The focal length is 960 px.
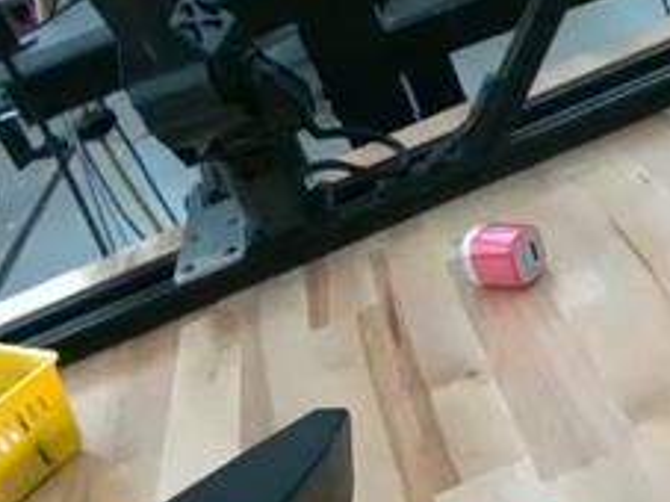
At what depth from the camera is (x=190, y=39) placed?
58.4 cm

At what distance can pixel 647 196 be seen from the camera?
0.53 metres

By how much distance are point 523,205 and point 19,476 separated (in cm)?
32.6

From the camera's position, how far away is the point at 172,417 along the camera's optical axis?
0.55 meters

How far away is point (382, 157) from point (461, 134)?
9.4 cm

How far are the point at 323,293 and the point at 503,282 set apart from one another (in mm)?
138

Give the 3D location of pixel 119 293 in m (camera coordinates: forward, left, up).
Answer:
(0.699, 0.148, -0.031)

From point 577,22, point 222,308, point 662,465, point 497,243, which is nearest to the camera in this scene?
point 662,465

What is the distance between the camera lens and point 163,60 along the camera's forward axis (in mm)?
587

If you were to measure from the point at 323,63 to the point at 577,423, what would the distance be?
617mm

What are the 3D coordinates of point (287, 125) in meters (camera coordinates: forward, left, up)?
(0.631, 0.028, 0.081)

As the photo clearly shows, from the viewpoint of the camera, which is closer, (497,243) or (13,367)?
(497,243)

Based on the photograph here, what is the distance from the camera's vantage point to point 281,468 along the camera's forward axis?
3.47 inches

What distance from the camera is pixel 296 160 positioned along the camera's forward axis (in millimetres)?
650

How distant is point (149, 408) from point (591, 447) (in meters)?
0.28

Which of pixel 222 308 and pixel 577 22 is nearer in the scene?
pixel 222 308

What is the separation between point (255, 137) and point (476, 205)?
0.15 metres

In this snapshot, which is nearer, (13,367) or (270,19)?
(13,367)

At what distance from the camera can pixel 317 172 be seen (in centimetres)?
70.3

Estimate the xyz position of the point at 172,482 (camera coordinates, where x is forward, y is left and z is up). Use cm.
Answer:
(48.8, 7.9, -11.5)

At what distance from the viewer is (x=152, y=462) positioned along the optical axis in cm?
51.4

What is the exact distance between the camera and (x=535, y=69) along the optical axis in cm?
61.2

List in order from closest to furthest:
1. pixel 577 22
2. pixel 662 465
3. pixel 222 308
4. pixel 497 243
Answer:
1. pixel 662 465
2. pixel 497 243
3. pixel 222 308
4. pixel 577 22
